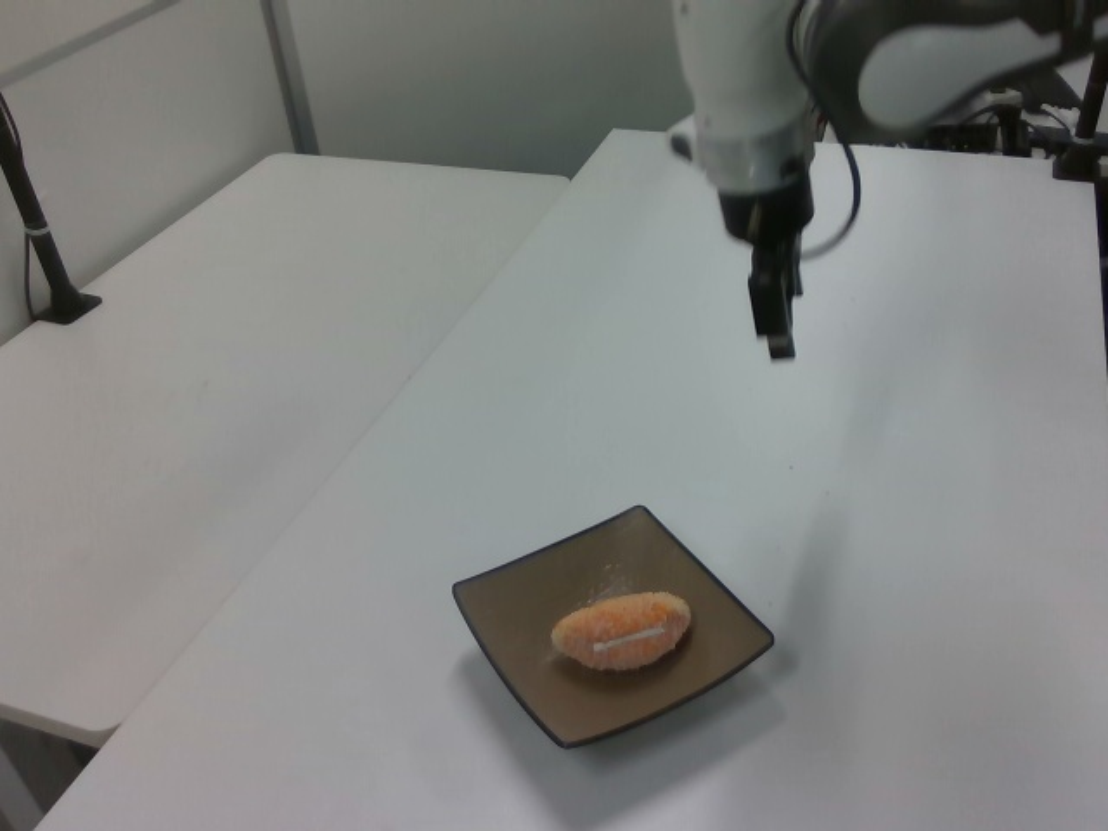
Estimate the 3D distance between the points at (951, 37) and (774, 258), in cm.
24.1
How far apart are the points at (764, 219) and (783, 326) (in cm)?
9.1
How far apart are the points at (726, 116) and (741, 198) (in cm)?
7.8
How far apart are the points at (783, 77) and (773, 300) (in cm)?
17.8
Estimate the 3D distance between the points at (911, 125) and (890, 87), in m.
0.038
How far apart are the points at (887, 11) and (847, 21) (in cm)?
2.5
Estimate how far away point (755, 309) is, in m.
0.873
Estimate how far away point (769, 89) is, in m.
0.775
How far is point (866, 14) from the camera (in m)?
0.673
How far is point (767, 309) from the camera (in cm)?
87.0
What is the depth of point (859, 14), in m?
0.674
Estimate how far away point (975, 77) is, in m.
0.690
